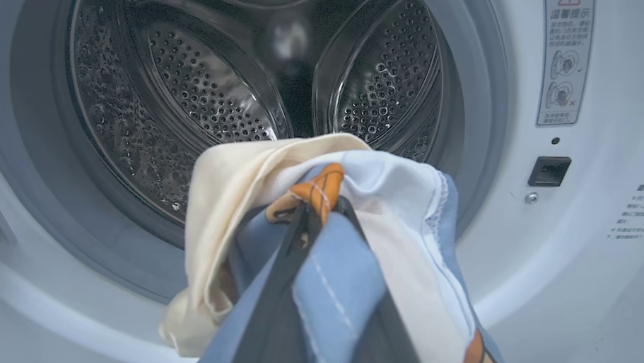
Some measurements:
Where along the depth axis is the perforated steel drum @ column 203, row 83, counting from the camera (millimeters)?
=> It's 567 millimeters away.
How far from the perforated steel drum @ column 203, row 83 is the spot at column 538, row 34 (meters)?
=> Around 0.507 meters.
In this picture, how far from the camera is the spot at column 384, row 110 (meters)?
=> Estimated at 0.575 meters.
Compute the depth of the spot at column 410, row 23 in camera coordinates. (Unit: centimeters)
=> 49.2 centimeters or so.
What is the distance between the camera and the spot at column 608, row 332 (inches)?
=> Around 25.3 inches.
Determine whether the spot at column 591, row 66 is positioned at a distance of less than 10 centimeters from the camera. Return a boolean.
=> False
